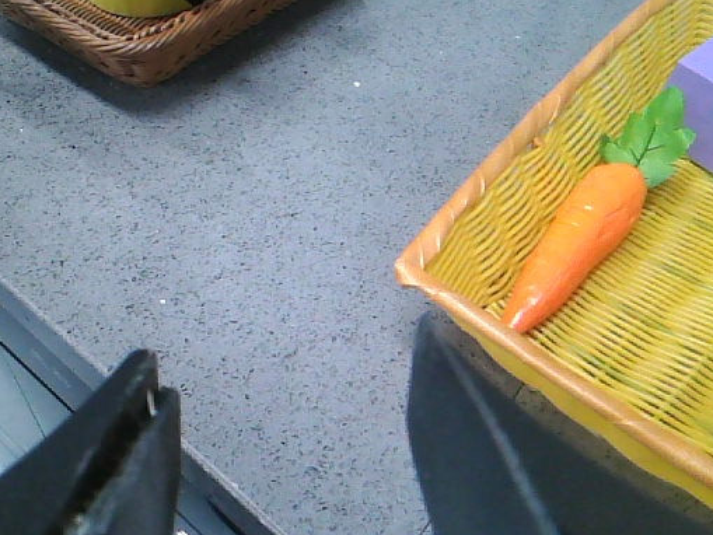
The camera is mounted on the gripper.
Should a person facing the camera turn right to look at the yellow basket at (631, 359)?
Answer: no
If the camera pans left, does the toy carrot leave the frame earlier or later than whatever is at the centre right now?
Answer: earlier
